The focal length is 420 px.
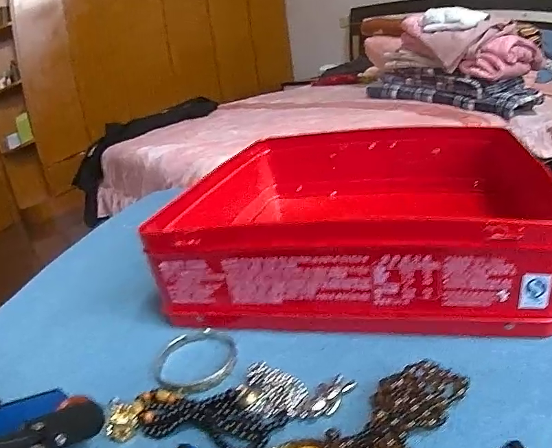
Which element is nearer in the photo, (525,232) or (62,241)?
(525,232)

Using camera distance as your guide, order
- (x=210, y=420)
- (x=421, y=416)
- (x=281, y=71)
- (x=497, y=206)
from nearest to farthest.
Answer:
(x=421, y=416)
(x=210, y=420)
(x=497, y=206)
(x=281, y=71)

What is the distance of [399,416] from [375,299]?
69mm

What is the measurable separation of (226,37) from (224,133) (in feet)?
8.422

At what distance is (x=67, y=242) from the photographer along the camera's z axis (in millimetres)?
2363

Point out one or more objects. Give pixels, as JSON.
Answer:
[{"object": "bed", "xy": [294, 129]}]

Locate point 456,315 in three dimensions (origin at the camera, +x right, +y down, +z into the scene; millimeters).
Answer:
(92, 44, 197)

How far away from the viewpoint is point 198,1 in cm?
317.0

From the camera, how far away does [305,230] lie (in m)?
0.206

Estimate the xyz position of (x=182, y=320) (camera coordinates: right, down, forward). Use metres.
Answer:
(-0.060, 0.058, 0.259)

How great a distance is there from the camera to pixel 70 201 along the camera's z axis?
299.5 cm

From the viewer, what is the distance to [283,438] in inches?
6.52

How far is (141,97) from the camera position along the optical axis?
314.4 cm

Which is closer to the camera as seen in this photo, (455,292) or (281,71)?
(455,292)

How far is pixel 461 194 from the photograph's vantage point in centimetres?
38.2

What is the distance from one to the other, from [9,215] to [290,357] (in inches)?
143.03

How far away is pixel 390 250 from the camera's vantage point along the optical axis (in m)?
0.195

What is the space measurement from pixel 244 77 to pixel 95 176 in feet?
6.914
